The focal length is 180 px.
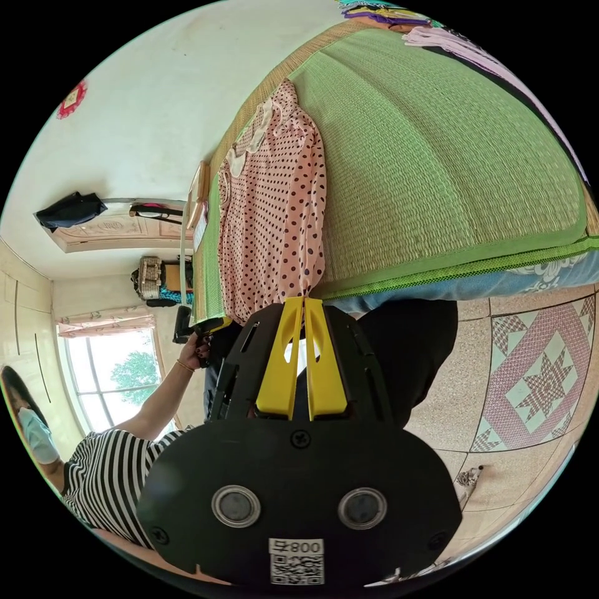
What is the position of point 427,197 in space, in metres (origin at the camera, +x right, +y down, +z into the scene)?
(0.111, -0.096, 0.114)

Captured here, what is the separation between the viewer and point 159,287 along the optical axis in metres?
1.687

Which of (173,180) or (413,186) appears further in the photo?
(173,180)

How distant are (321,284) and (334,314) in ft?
0.391

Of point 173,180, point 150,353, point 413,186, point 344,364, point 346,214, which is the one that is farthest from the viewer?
point 150,353

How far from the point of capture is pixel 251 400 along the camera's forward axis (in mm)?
60

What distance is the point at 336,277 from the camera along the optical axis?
0.197 m

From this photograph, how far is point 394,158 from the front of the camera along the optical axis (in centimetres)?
12.9

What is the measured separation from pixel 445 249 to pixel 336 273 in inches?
4.61

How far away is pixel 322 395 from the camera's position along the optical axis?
6.4 cm

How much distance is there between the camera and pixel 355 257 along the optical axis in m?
0.177

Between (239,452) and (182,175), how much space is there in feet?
4.272

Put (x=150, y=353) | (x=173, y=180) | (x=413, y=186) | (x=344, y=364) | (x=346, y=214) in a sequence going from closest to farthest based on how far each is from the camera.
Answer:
1. (x=344, y=364)
2. (x=413, y=186)
3. (x=346, y=214)
4. (x=173, y=180)
5. (x=150, y=353)

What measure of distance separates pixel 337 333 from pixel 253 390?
5.0 centimetres

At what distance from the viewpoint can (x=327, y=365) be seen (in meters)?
0.075

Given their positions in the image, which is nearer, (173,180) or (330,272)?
(330,272)

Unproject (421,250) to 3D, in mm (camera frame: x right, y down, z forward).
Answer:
(102, -47, 126)

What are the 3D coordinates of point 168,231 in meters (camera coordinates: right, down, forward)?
(-1.336, -0.732, 1.350)

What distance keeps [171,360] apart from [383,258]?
293.4 centimetres

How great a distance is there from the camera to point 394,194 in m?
0.137

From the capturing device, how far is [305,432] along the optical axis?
1.85 inches

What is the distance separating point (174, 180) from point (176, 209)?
246 mm

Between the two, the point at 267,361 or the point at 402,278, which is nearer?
the point at 267,361
